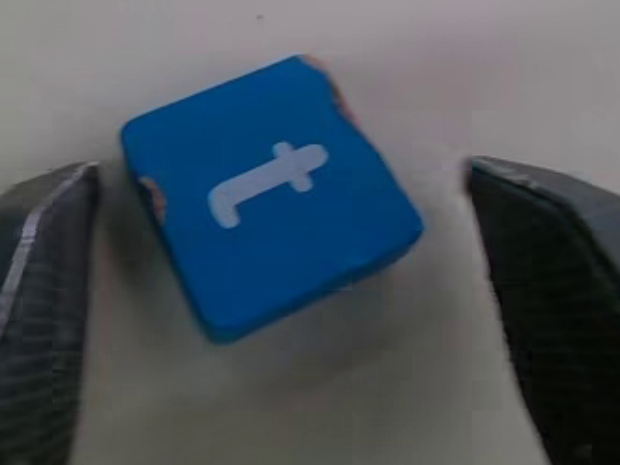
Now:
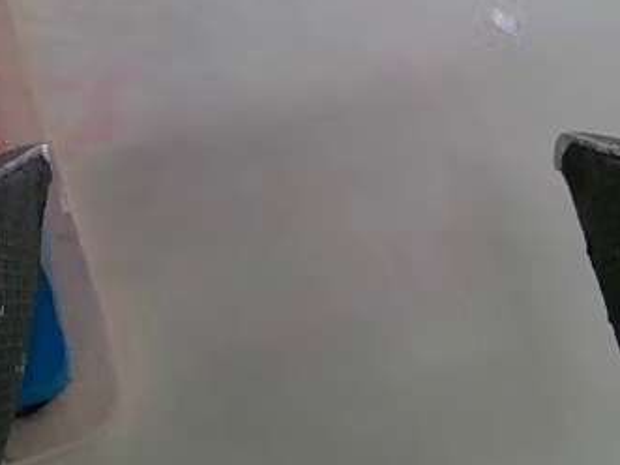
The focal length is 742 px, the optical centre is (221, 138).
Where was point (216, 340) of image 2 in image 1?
out of view
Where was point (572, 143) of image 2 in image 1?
on the gripper
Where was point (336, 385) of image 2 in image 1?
out of view
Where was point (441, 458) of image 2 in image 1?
out of view
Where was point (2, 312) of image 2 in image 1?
on the gripper
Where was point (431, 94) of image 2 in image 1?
out of view
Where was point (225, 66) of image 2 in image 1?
out of view
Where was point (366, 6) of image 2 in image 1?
out of view
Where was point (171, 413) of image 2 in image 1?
out of view
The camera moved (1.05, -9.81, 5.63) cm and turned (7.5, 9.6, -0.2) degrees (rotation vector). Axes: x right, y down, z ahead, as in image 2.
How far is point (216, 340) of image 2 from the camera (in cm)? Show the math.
In image 1: out of view, so can't triangulate
Depth by eye ~ 11.4 cm
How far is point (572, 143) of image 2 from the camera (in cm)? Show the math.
In image 1: it moves with the camera, so can't triangulate
Depth by eye ~ 9.6 cm
